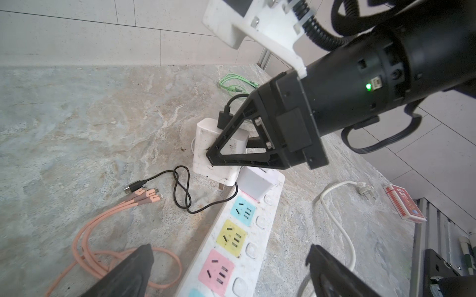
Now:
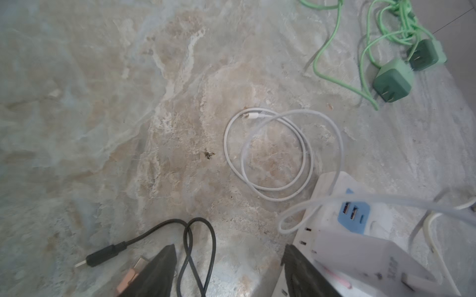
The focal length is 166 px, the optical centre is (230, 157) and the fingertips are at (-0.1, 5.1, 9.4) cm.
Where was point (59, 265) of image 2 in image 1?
[105, 184]
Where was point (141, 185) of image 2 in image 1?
[148, 158]
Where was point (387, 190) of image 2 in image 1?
[292, 175]
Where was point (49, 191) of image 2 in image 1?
[105, 155]
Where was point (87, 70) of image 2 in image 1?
[128, 115]
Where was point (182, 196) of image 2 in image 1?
[168, 164]
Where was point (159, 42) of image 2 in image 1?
[161, 108]
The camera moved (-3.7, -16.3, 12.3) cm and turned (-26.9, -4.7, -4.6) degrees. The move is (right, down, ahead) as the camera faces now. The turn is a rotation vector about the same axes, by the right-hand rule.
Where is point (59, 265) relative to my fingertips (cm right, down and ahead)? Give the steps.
Same point in image 1: (105, 184)
Lens distortion: small
With the camera's turn undone = (105, 184) rotated by (26.9, 4.7, 4.6) degrees = (121, 95)
Disparity in y = 95 - 265 = -170 px
Pixels from centre = 95 - 157 = -62 px
Depth = (focal length · move down - pixels from centre · move ahead) / disparity = (166 · (-16.3) - (-62) · 12.3) / (-170) = (-2705.8 - (-762.6)) / (-170) = -1943.2 / (-170) = 11.4 cm
Right of the camera ≈ -11.8 cm
Down from the camera ≈ 6.9 cm
Offset = (right, down, depth) - fingertips = (-11.8, 6.9, 11.4) - (-0.1, 5.1, 9.4) = (-11.7, 1.8, 2.0) cm
Between the fingers? no
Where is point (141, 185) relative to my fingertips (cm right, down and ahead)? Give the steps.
Same point in image 1: (148, 158)
Lens distortion: small
With the camera's turn undone = (148, 158) rotated by (26.9, 4.7, 4.6) degrees = (159, 69)
Disparity in y = 69 - 185 = -116 px
Pixels from centre = 69 - 157 = -88 px
Depth = (focal length · move down - pixels from centre · move ahead) / disparity = (166 · (-16.3) - (-88) · 12.3) / (-116) = (-2705.8 - (-1082.4)) / (-116) = -1623.4 / (-116) = 14.0 cm
Right of the camera ≈ -7.4 cm
Down from the camera ≈ 2.2 cm
Offset = (right, down, depth) - fingertips = (-7.4, 2.2, 14.0) - (-0.1, 5.1, 9.4) = (-7.3, -2.9, 4.6) cm
Between the fingers? no
